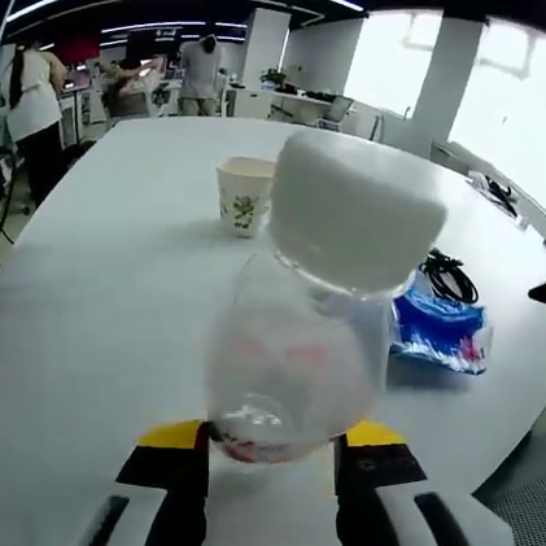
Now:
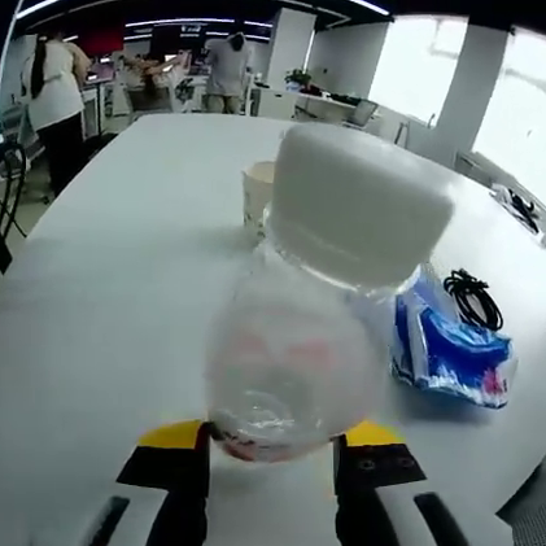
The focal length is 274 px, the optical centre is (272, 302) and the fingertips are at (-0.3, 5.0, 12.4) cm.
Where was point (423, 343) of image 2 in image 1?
[394, 312]
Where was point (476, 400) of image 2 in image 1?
[453, 366]
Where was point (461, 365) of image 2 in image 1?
[435, 333]
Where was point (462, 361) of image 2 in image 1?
[436, 330]
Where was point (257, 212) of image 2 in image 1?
[232, 204]
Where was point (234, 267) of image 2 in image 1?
[217, 262]
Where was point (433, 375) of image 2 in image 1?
[406, 341]
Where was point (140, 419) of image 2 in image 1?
[138, 417]
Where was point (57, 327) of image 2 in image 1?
[48, 325]
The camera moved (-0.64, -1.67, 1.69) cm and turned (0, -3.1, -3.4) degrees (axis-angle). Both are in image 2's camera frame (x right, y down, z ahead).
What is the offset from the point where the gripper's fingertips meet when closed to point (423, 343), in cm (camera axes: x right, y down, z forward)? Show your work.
Same point in image 1: (394, 312)
Lens distortion: too large to triangulate
Depth by eye ≈ 19.0 cm
Right of the camera ≈ 11.9 cm
Down from the camera ≈ 3.2 cm
Offset = (right, down, depth) - fingertips = (11.9, 3.2, 19.0) - (-0.3, 5.0, 12.4) = (12.2, -1.8, 6.6) cm
Between the fingers? no
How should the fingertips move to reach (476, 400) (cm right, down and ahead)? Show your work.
Same point in image 1: (453, 366)
Lens distortion: too large to triangulate
Depth by eye ≈ 18.1 cm
Right of the camera ≈ 18.1 cm
Down from the camera ≈ 8.7 cm
Offset = (right, down, depth) - fingertips = (18.1, 8.7, 18.1) - (-0.3, 5.0, 12.4) = (18.4, 3.7, 5.7) cm
Between the fingers? no
